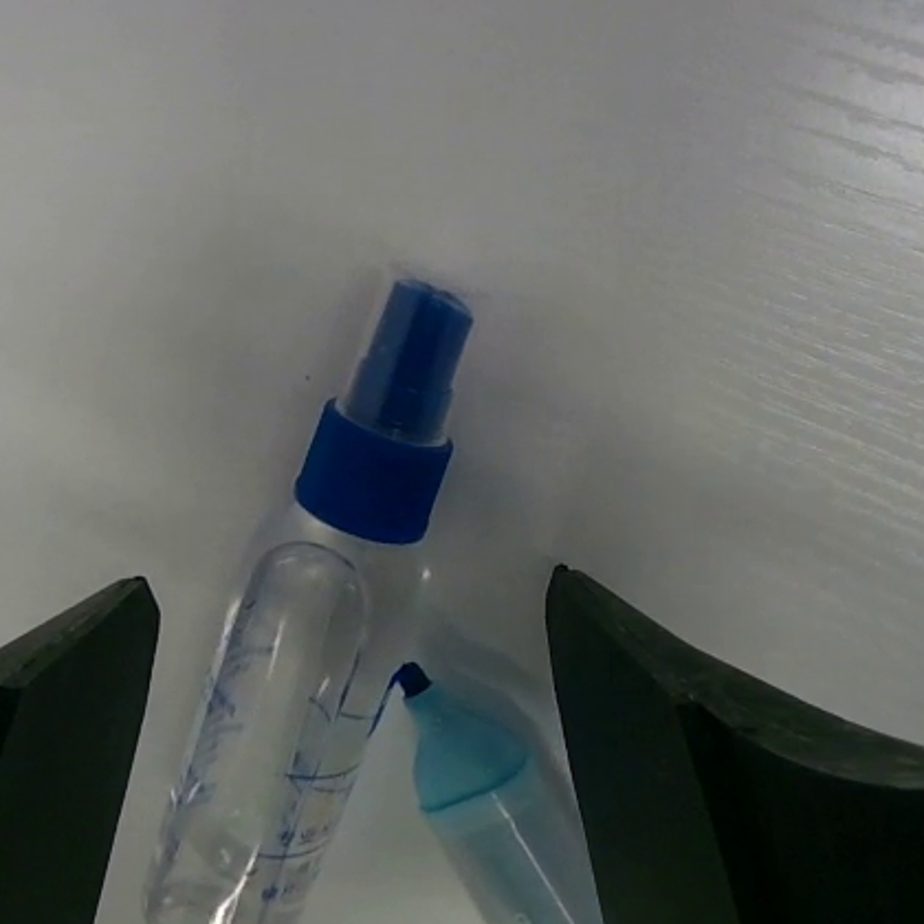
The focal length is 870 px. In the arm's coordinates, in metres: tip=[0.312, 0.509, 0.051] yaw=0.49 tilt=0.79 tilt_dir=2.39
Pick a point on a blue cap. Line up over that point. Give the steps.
Blue cap: at (403, 386)
Going straight down, the gripper lands at: (349, 594)
Gap right in the picture ≈ 0.011 m
Gap up in the picture ≈ 0.036 m
Picture right, in the arm's axes = (cos(yaw), sin(yaw)) = (cos(0.49), sin(0.49)) = (0.882, 0.471)
Picture up, in the arm's axes = (-sin(yaw), cos(yaw)) = (-0.471, 0.882)
Move = gap right × picture right + gap up × picture up = 0.011 × (0.882, 0.471) + 0.036 × (-0.471, 0.882) = (-0.007, 0.037) m
Goal = tip + move = (0.312, 0.509) + (-0.007, 0.037) = (0.305, 0.546) m
Distance to move = √((-0.007)² + 0.037²) = 0.038 m
Already lined up (within 0.02 m)? 0.038 ≥ 0.02, so no
